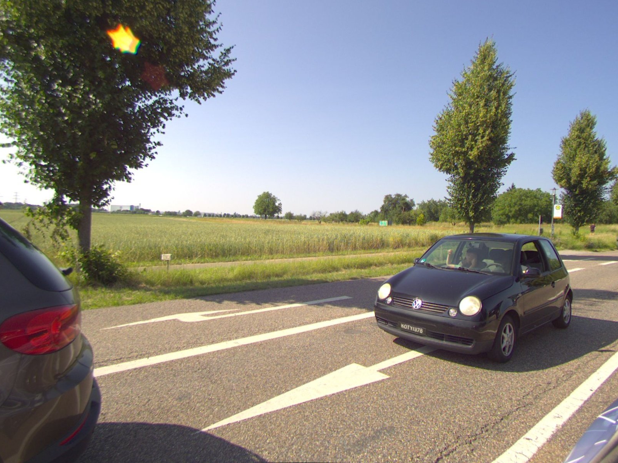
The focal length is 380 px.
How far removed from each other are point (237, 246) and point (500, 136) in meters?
14.1

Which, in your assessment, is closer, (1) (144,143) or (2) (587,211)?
(1) (144,143)

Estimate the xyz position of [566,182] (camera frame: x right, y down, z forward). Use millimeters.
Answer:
(21856, -3998, 32843)

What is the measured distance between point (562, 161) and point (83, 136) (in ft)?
124

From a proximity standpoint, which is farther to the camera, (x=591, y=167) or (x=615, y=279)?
(x=591, y=167)

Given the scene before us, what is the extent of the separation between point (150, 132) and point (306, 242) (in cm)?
1218

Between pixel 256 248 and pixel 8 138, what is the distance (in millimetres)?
11348

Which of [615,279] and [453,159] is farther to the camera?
[453,159]

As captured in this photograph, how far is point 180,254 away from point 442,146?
1518 centimetres

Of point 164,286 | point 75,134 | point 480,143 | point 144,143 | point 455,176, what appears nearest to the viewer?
point 75,134

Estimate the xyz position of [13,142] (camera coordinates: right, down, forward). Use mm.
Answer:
(-6358, -1852, 8132)

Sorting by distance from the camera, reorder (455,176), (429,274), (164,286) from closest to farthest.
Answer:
(429,274) < (164,286) < (455,176)

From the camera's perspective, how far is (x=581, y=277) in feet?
39.7

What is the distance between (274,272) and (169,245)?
19.2 ft

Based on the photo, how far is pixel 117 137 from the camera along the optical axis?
29.4 feet

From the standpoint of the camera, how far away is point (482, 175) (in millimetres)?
20482

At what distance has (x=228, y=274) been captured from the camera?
456 inches

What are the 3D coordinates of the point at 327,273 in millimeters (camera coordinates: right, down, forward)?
(626, 1392, 13280)

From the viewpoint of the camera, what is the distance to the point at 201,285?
1032cm

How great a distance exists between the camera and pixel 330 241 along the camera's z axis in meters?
21.7

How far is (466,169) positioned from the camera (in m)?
20.1

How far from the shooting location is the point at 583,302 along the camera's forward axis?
26.1 ft

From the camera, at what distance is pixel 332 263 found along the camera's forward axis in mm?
14298
